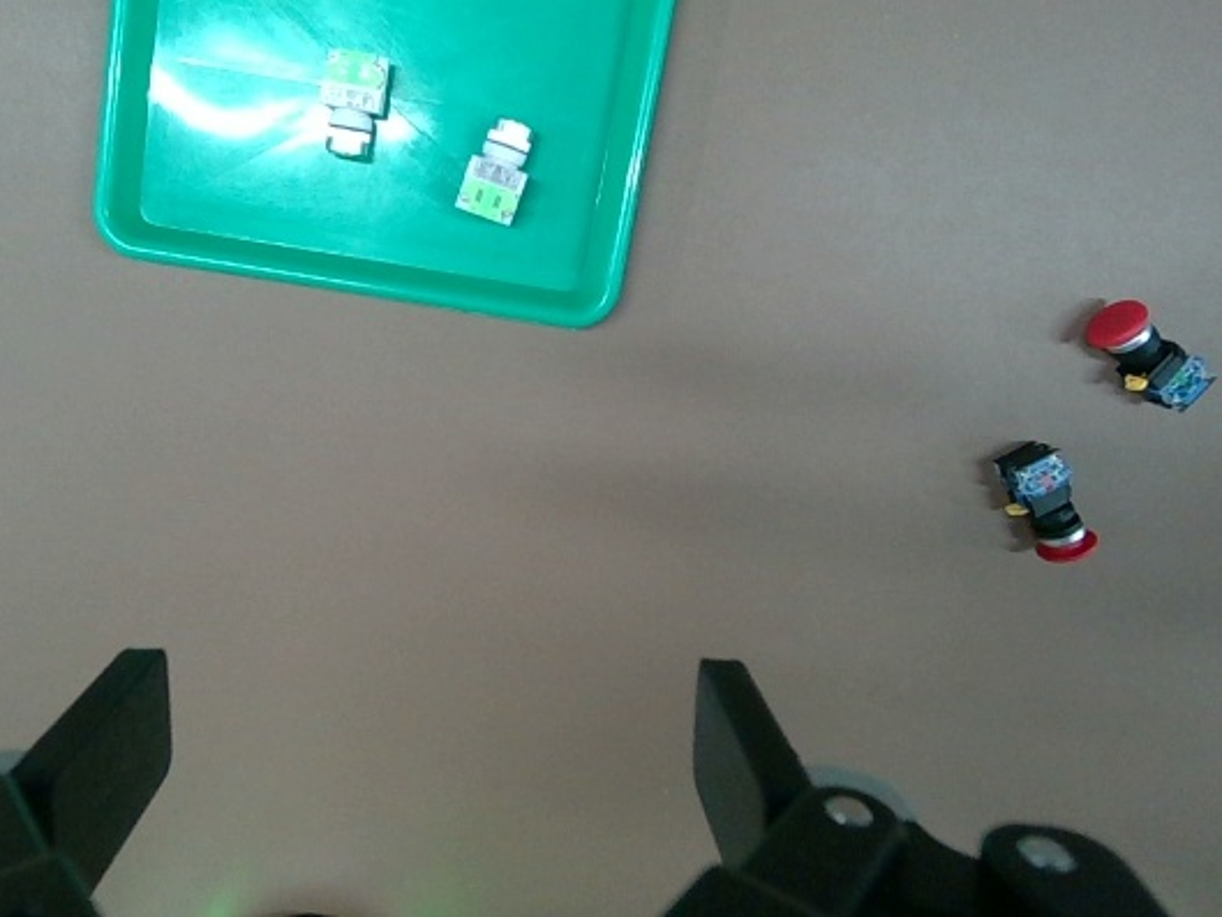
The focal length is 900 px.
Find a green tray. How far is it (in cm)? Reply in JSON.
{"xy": [516, 5], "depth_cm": 56.4}
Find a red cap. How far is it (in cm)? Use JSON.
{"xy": [1121, 322], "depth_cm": 58.4}
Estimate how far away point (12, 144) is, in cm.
57.3
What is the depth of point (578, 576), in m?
0.637
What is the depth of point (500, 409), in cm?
61.3
